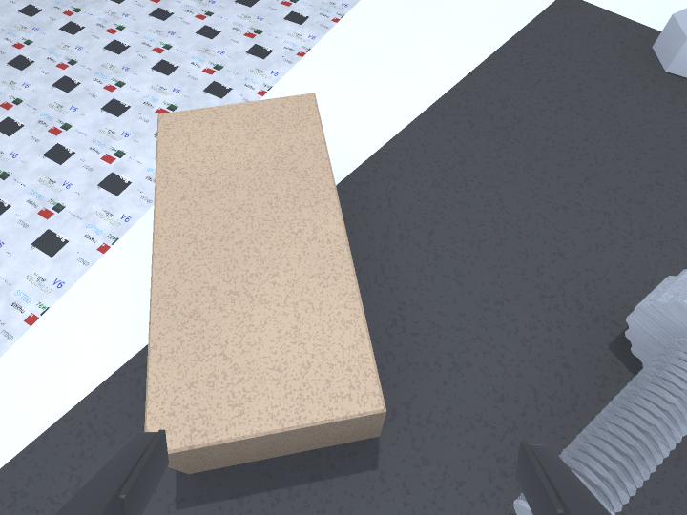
The camera depth at the bolt at (639, 406) is 133 millimeters.
By my estimate, the box at (253, 291) is 145 millimeters from the camera.
In the real scene, the box at (253, 291) and the bolt at (639, 406) are separated by 121 millimeters, point to point.
The image puts the spot at pixel (303, 116) at a depth of 185 millimeters.
The image puts the spot at pixel (455, 116) at a depth of 242 millimeters.
The nearer to the camera, of the spot at pixel (360, 74) and the spot at pixel (395, 370), is the spot at pixel (395, 370).
Out of the spot at pixel (653, 235) and the spot at pixel (386, 122), closest to the camera is the spot at pixel (653, 235).
